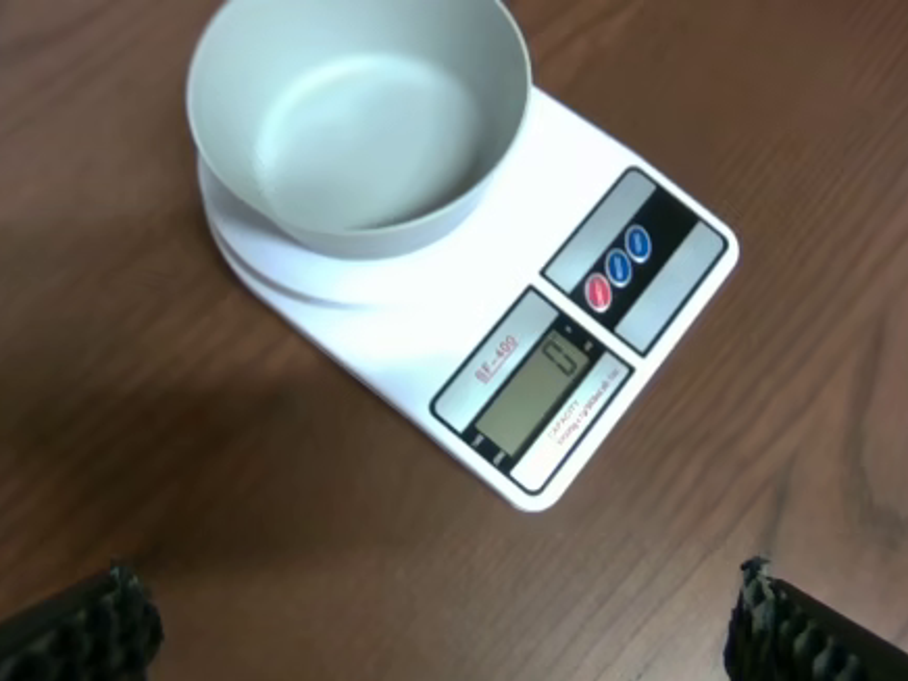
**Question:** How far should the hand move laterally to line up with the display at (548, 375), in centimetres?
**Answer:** 4.0 centimetres right.

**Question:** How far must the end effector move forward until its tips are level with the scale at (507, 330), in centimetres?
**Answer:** 18.3 centimetres.

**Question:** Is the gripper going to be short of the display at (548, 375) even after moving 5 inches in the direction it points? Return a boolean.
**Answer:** True

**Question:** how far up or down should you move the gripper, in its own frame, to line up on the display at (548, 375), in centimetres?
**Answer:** 4.7 centimetres down.

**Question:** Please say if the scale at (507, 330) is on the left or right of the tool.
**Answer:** Right.

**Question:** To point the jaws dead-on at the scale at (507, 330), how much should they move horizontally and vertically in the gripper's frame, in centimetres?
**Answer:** 2.4 centimetres right, 3.2 centimetres down.

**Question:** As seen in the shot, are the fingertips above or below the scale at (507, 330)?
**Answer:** Below.

